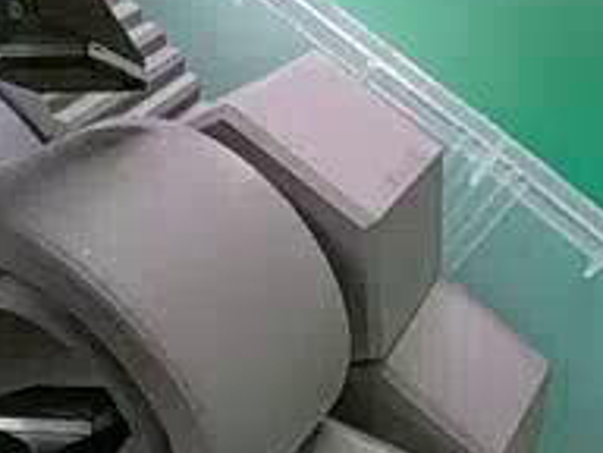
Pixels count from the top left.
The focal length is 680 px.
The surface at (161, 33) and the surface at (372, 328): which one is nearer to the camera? The surface at (372, 328)
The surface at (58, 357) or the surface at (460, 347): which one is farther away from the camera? The surface at (460, 347)
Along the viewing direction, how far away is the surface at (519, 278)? About 22.4 cm
